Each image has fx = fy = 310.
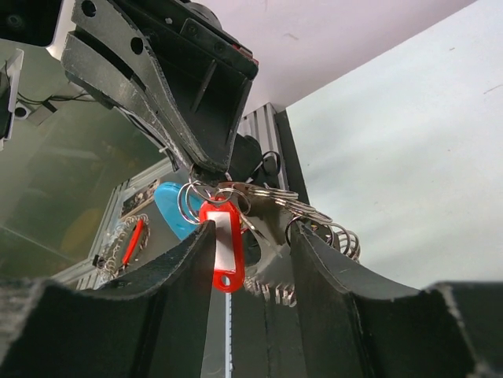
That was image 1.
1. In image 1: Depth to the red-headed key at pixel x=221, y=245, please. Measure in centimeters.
14.5
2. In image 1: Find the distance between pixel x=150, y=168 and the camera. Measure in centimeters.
92.6
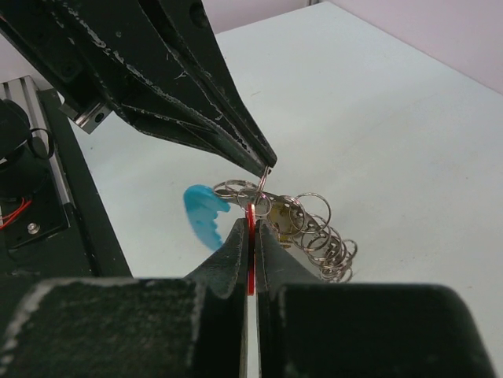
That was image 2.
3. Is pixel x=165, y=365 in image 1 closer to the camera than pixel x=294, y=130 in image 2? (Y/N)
Y
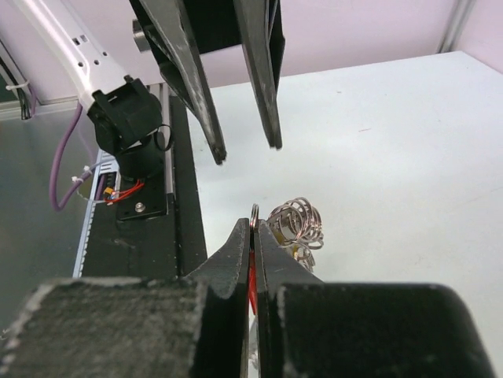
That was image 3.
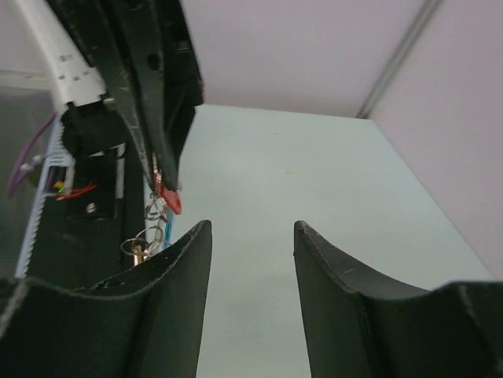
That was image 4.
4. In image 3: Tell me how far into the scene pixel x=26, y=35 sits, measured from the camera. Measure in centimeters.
58.7
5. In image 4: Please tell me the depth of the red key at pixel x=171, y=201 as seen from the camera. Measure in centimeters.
20.6
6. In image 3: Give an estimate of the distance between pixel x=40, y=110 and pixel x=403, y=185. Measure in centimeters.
73.3
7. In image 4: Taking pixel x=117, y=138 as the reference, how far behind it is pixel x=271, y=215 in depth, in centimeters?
12.0
